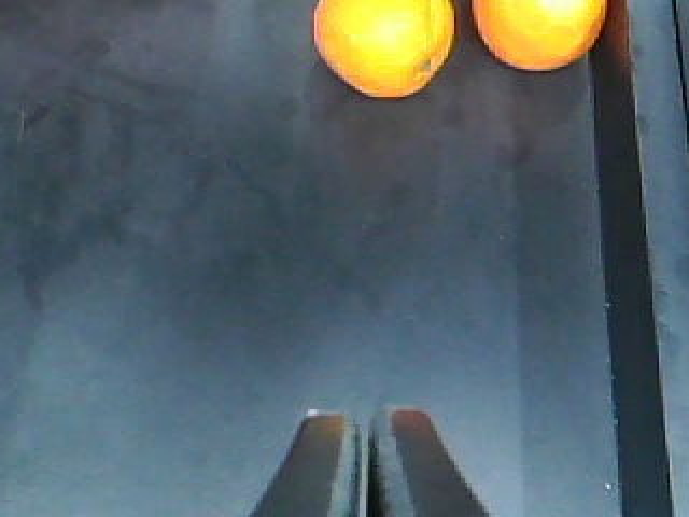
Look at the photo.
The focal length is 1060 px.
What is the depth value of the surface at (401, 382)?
I'd say 52.7cm.
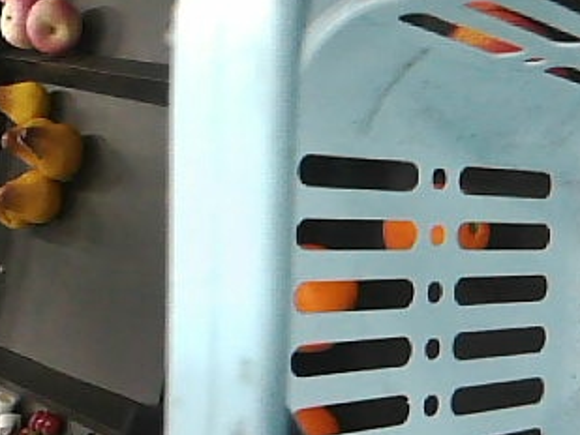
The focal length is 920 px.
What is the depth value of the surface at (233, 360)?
I'd say 8.5cm.
